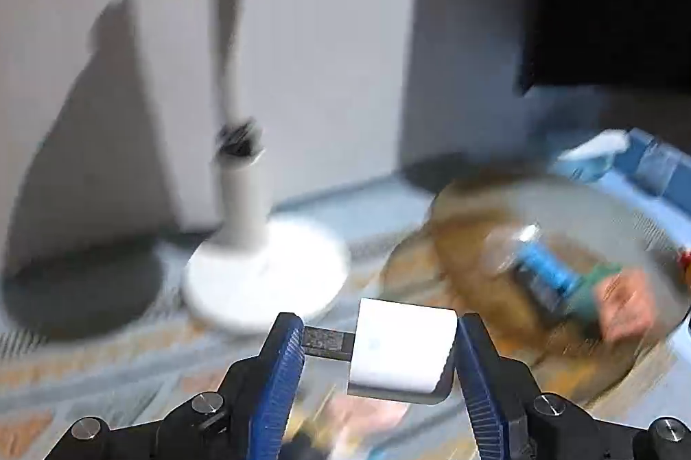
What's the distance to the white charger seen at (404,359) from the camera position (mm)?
107 millimeters
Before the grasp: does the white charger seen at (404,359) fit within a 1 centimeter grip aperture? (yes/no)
no
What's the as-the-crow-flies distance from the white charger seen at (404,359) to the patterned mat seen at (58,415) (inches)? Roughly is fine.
12 inches
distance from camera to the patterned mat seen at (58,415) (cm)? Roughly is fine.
24 centimeters
